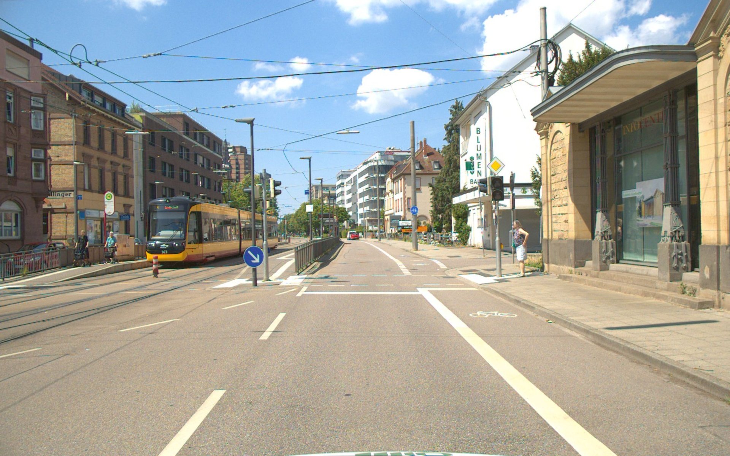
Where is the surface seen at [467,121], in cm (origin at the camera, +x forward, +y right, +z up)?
(4887, 766, 782)

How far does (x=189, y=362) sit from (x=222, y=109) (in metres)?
15.3

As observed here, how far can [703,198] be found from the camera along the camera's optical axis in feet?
35.5

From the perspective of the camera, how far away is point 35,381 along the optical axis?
668cm

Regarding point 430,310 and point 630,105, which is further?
point 630,105

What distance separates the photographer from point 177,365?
738 cm

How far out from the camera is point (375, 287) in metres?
17.3

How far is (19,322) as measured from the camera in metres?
12.2

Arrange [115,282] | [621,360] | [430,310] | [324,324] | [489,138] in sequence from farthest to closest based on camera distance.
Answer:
[489,138], [115,282], [430,310], [324,324], [621,360]

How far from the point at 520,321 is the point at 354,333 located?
3.25 m

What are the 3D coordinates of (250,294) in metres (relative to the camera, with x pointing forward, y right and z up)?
(16.04, -3.15, -1.75)

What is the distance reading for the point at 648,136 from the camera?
14.0m

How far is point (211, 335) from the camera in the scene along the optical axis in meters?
9.61

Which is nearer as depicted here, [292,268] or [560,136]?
[560,136]

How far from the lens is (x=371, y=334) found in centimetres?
958

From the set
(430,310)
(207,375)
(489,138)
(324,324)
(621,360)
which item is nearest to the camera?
(207,375)

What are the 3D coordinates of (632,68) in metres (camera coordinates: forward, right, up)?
(11.49, 4.89, 2.77)

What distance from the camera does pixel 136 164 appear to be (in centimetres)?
6560

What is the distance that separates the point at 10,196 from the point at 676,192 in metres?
41.5

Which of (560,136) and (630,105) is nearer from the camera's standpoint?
(630,105)

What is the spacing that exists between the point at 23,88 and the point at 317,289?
3600cm

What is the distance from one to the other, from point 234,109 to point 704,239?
15716 mm

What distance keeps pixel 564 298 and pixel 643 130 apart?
4.38 meters
